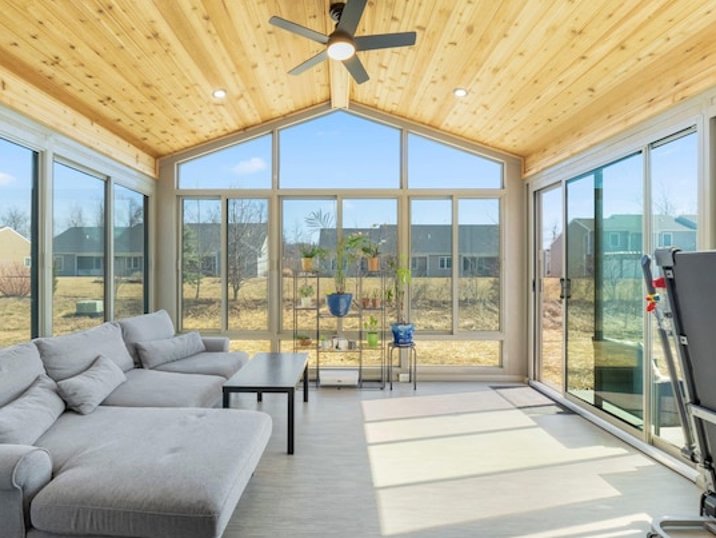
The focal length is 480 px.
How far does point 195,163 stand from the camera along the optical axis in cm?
599

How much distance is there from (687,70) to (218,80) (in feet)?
11.9

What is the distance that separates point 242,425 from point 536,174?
457 cm

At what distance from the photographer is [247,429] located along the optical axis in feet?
8.54

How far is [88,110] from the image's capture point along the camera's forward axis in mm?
4149

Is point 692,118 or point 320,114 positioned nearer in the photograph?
point 692,118

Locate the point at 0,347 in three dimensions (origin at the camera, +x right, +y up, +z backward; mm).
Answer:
(-2528, -557, -3244)

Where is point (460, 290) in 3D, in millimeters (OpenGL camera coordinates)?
(1300, -273, -6121)

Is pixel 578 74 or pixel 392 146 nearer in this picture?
pixel 578 74

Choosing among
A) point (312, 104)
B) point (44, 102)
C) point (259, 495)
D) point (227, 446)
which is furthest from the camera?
point (312, 104)

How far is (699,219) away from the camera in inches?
123

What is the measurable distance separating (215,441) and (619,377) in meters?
3.43

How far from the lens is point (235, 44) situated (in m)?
3.76

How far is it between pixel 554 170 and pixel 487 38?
220 centimetres

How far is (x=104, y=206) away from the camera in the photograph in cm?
477

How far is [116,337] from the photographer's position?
3928 millimetres

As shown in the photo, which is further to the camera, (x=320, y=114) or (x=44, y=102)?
(x=320, y=114)

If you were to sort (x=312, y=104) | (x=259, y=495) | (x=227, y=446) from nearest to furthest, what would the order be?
(x=227, y=446)
(x=259, y=495)
(x=312, y=104)

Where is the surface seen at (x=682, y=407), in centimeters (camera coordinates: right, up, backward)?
(166, -71, -251)

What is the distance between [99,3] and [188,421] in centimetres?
252

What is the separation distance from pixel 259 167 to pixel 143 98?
1.96m

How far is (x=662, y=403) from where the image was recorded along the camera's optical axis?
360 centimetres

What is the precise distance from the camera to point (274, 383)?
3.54 metres
